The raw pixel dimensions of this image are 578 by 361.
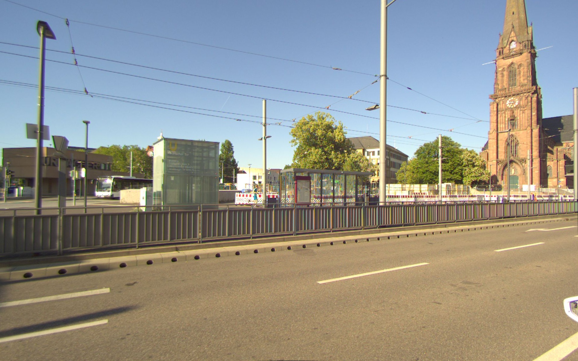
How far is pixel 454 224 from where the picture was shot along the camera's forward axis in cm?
1288

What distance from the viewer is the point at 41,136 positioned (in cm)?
624

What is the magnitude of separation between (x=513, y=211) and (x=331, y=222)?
1294cm

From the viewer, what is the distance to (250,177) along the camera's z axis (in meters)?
46.5

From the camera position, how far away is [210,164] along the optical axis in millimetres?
18865

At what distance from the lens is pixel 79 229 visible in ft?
20.7

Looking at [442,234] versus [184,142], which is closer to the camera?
[442,234]

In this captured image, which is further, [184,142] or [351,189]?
[351,189]

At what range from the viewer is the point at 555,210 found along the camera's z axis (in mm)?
19971

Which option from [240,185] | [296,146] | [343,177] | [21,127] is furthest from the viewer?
[296,146]

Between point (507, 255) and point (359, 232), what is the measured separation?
4192 mm

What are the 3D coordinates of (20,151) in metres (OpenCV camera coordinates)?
(-43.60, -4.86, 47.81)

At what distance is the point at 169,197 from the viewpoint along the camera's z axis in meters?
17.4

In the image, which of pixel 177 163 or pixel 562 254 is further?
pixel 177 163

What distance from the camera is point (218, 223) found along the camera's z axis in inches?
310

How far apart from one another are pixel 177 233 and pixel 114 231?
1322 millimetres

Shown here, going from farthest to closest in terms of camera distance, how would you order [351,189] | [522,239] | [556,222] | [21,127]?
[351,189] > [556,222] > [522,239] > [21,127]

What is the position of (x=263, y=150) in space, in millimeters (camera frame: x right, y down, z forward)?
(-1873, -2120, 20184)

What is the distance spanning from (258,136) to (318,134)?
2147 inches

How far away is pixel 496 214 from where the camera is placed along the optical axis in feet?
52.6

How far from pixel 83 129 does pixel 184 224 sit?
11.6 metres

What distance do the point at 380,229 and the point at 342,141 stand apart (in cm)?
6992

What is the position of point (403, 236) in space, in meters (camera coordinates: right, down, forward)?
(3.88, 1.80, 10.26)
